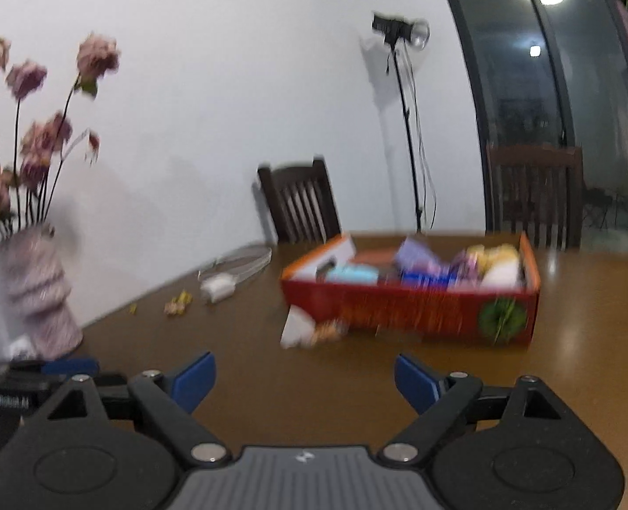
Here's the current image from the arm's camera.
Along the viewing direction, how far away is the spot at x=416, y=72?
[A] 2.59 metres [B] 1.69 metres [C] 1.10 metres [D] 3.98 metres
B

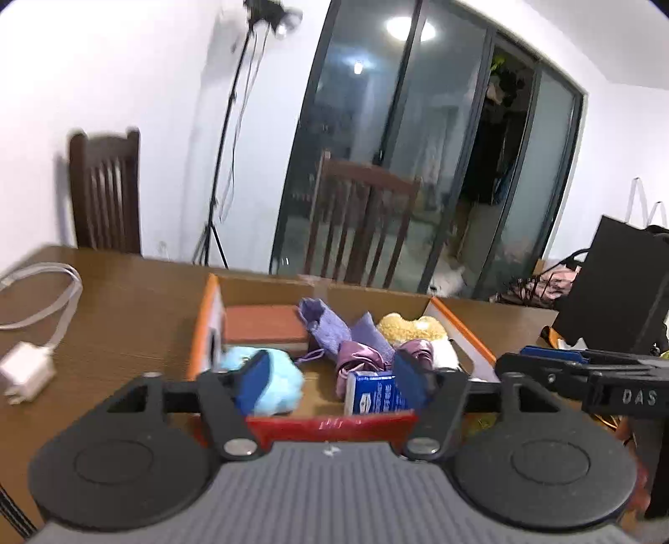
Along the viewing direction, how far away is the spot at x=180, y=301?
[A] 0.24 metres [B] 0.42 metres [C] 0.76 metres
B

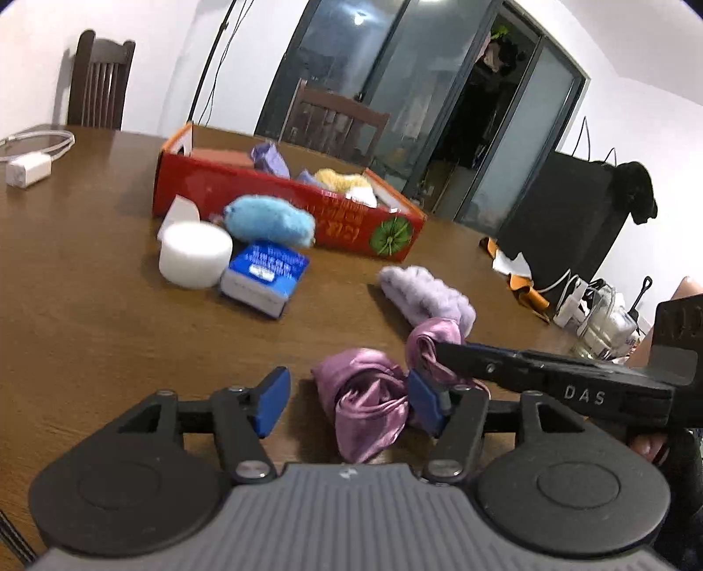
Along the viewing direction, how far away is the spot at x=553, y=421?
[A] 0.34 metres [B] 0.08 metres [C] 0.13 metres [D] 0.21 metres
B

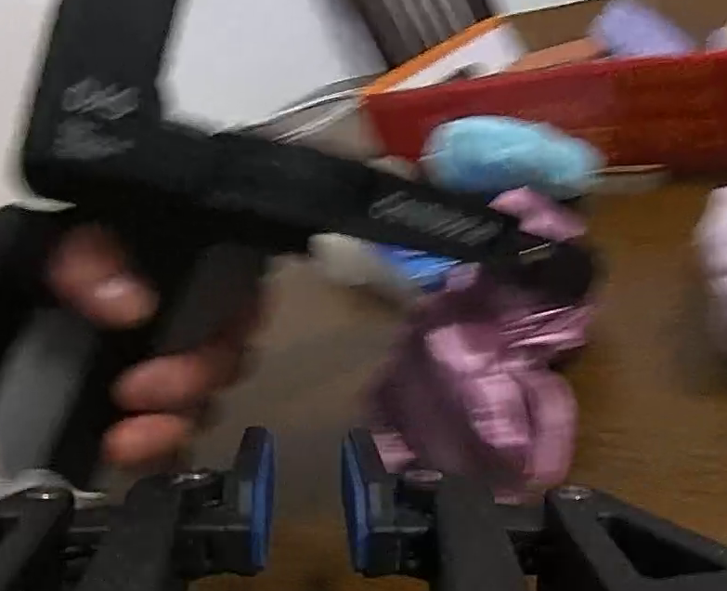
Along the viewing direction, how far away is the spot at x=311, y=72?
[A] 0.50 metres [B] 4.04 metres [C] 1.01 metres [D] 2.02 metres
C

